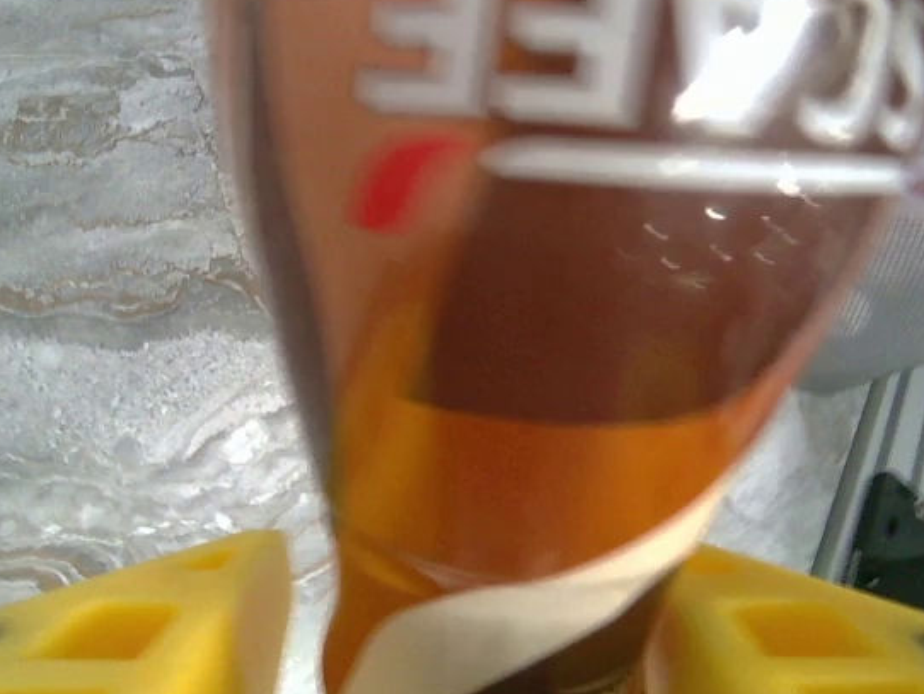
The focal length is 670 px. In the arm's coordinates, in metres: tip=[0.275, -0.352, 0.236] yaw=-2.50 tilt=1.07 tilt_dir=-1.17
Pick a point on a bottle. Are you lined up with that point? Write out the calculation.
Bottle: pixel (575, 331)
Where the gripper would land if it went straight down: (454, 568)
Offset right in the picture ≈ -0.012 m (measured parallel to the ground, though from here the point appears right of the landing spot)
Offset up in the picture ≈ 0.006 m
Picture right, in the arm's axes = (cos(yaw), sin(yaw)) = (cos(-2.50), sin(-2.50)) = (-0.801, -0.598)
Picture up, in the arm's axes = (-sin(yaw), cos(yaw)) = (0.598, -0.801)
Move = offset right · picture right + offset up · picture up = -0.012 · (-0.801, -0.598) + 0.006 · (0.598, -0.801) = (0.013, 0.002) m
New position = tip + move = (0.275, -0.352) + (0.013, 0.002) = (0.288, -0.350) m
Length of the move = √(0.013² + 0.002²) = 0.013 m
Lined up (within 0.02 m)? 0.013 < 0.02, so yes
